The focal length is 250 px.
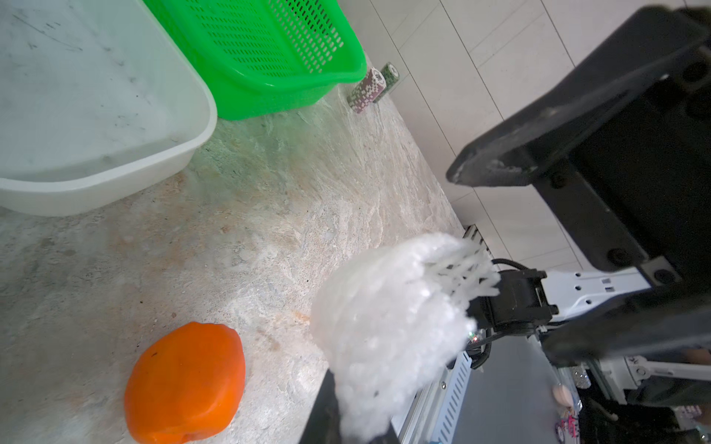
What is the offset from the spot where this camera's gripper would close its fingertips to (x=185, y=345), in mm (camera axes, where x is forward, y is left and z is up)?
(57, 98, -14)

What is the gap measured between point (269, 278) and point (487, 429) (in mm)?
434

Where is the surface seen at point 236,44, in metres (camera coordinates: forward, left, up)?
(0.334, 0.147, 0.238)

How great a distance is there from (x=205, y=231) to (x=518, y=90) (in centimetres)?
65.2

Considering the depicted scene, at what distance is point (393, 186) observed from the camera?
1.582ft

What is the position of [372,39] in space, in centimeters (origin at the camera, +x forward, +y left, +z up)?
(63.3, -7.0, 46.4)

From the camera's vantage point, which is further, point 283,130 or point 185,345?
point 283,130

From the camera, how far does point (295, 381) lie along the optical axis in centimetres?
24.6

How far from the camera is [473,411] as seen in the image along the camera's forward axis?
0.400 metres

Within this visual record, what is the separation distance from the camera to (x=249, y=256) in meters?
0.259

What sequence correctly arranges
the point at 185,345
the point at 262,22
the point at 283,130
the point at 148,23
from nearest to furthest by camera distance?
the point at 185,345 → the point at 148,23 → the point at 283,130 → the point at 262,22

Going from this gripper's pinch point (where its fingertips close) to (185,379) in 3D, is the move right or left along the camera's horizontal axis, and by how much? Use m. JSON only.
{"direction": "left", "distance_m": 0.095}

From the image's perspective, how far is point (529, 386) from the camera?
0.557m

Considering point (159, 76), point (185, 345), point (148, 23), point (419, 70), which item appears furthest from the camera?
point (419, 70)

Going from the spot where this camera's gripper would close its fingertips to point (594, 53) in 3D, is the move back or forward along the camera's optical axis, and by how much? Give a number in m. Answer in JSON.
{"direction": "back", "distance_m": 0.022}

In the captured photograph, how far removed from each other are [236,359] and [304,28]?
17.07 inches

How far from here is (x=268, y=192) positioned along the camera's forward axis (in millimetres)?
299

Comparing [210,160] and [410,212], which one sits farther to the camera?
[410,212]

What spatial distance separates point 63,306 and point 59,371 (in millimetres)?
39

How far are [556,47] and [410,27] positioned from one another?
0.979 ft

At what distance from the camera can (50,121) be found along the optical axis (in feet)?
0.625

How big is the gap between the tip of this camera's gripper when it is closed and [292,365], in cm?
17.9

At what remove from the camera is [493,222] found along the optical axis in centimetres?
64.7

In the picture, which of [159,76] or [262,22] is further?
[262,22]

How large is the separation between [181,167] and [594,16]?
0.701m

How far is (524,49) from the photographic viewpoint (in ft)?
1.648

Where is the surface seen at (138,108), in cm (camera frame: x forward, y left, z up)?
(23.5, 19.6, 11.1)
